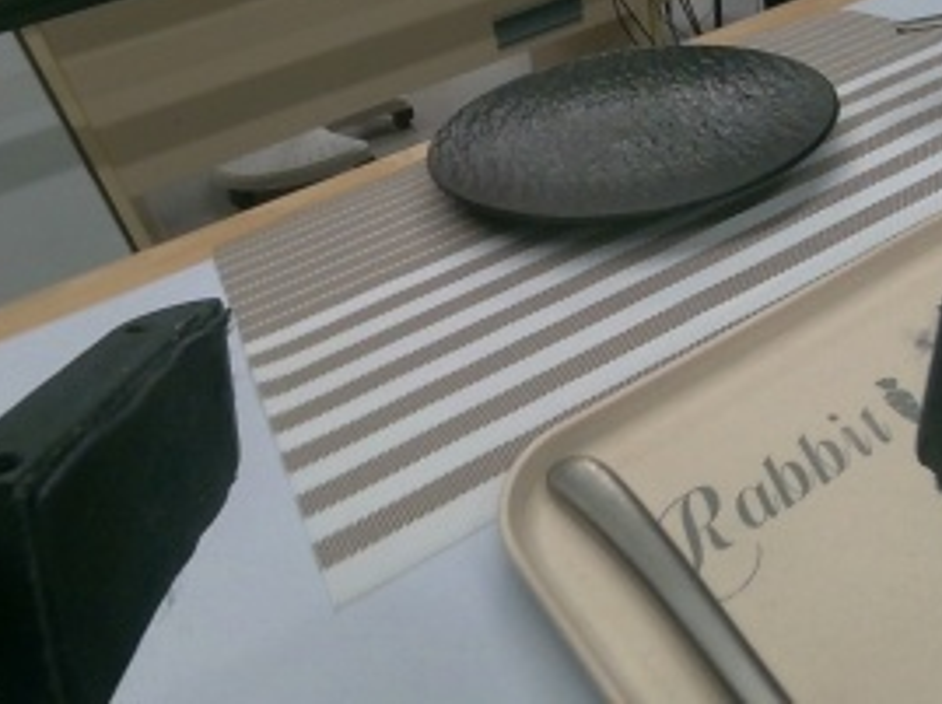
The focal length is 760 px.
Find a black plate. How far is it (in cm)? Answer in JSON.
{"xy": [635, 134], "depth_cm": 40.5}
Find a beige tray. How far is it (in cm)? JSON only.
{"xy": [884, 611], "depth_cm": 17.6}
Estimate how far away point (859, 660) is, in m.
0.168
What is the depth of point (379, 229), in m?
0.395
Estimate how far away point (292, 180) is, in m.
1.909
